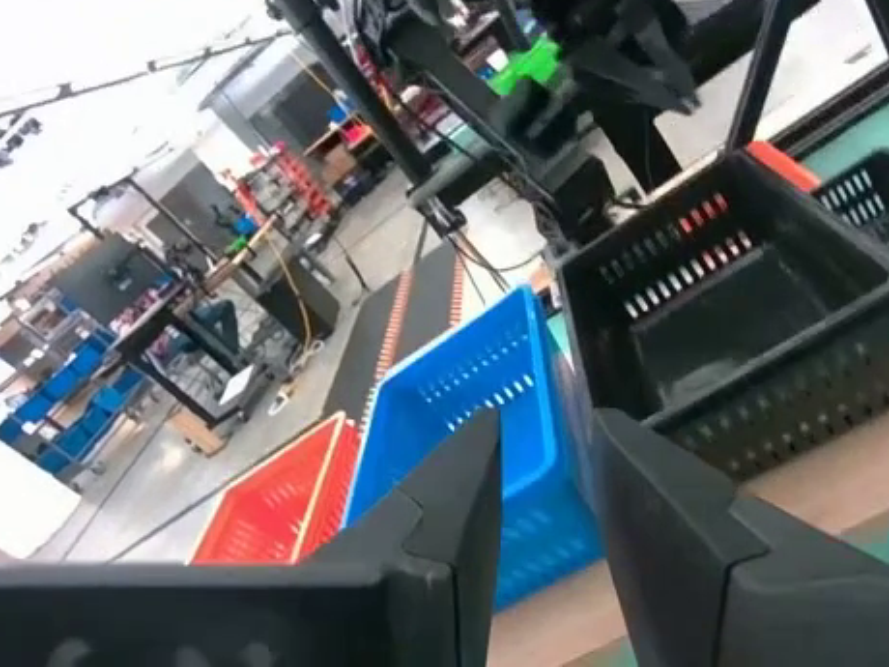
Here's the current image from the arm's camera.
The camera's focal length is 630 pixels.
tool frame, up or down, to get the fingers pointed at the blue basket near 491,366 down
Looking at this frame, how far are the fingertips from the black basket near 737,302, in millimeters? 236 millimeters
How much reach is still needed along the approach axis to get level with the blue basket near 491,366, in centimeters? 23.3 centimeters
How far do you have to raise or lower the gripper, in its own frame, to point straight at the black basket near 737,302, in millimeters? 42 millimeters down
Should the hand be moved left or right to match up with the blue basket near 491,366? left
